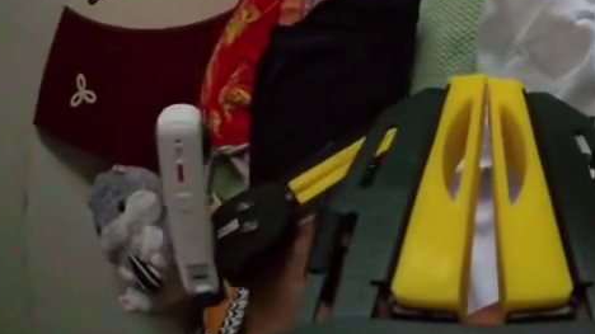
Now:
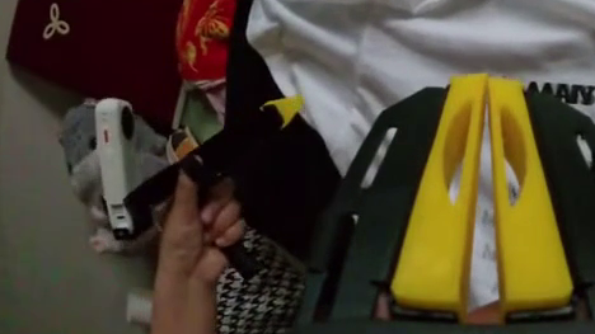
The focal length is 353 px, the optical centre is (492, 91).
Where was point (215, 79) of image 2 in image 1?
[239, 144]
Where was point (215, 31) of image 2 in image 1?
[237, 98]
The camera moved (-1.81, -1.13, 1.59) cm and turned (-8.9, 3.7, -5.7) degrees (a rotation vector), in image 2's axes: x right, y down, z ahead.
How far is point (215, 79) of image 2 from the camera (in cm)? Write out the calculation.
In image 1: (239, 144)
Lens distortion: too large to triangulate
Depth by eye ≈ 56.8 cm
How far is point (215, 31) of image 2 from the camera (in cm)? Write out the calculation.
In image 1: (237, 98)
Lens distortion: too large to triangulate
Depth by eye ≈ 56.6 cm
